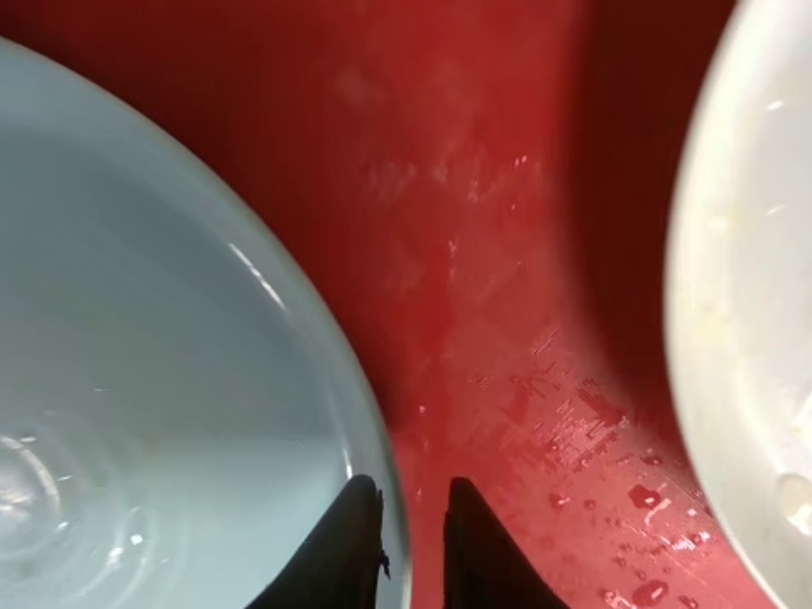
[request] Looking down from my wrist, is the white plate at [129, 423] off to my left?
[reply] yes
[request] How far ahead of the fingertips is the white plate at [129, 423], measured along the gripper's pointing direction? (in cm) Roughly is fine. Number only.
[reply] 2
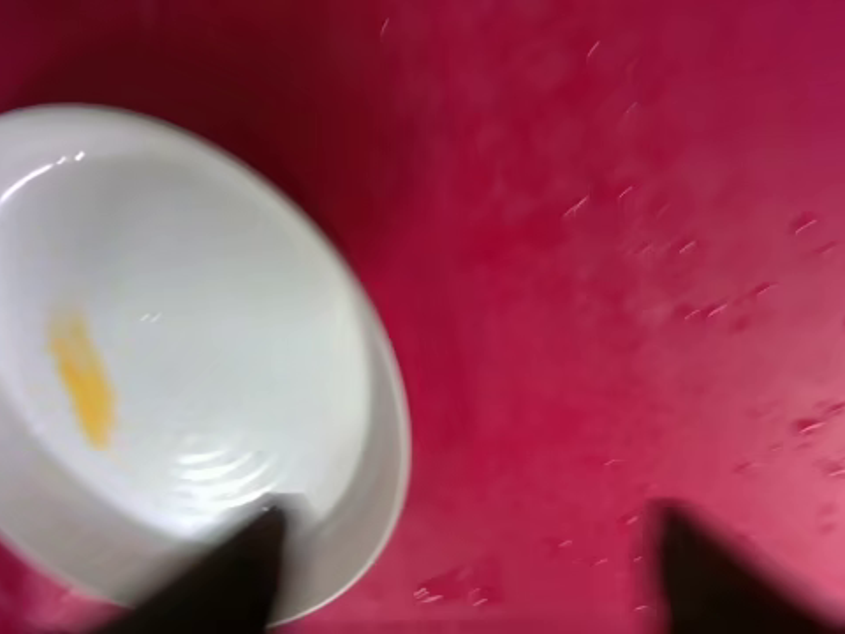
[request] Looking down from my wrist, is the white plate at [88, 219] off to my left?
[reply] yes
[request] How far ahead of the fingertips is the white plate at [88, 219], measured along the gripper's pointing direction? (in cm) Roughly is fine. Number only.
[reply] 11
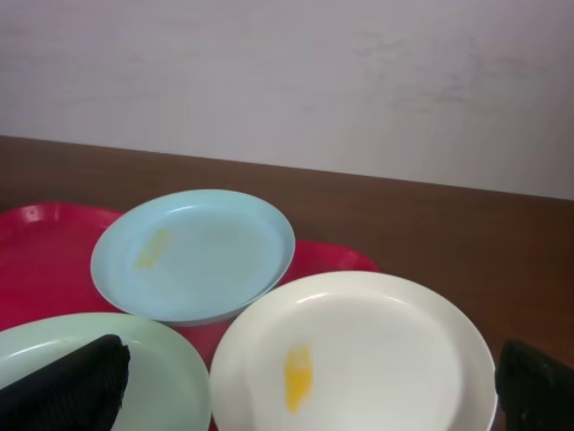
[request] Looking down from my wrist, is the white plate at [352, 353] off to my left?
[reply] no
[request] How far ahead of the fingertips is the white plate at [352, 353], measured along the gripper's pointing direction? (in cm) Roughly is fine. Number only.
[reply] 15
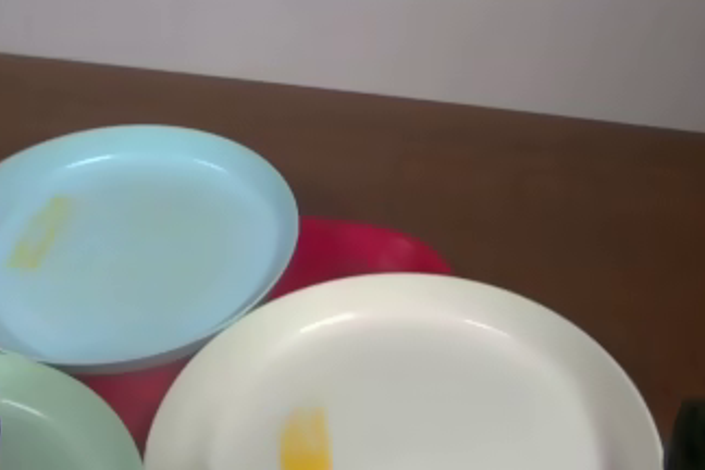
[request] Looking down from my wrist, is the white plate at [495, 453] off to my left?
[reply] no
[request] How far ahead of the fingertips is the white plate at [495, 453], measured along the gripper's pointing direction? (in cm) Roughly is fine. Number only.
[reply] 13
